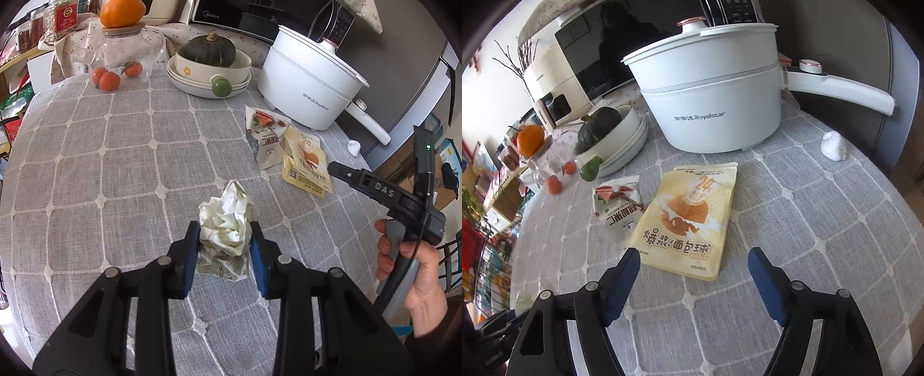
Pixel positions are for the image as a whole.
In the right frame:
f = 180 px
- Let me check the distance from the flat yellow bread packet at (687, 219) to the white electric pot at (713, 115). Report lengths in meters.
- 0.125 meters
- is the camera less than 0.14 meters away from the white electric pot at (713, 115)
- No
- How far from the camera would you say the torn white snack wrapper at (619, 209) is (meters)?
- 0.203 meters
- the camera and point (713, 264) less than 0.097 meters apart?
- No
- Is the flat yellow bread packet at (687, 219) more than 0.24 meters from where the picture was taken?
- No
